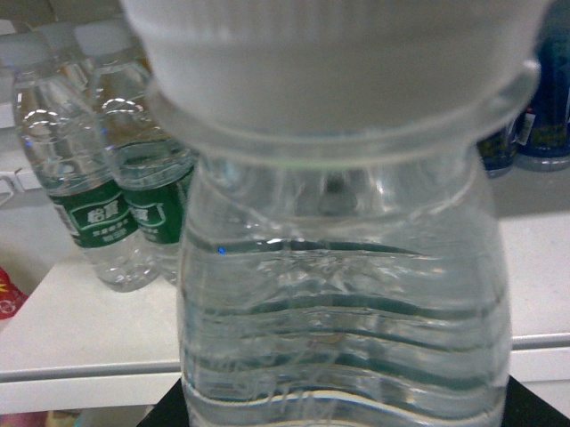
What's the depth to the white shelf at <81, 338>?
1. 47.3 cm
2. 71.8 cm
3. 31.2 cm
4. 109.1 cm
3
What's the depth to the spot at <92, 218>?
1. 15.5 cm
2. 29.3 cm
2
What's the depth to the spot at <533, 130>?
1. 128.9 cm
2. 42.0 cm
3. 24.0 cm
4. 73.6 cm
2
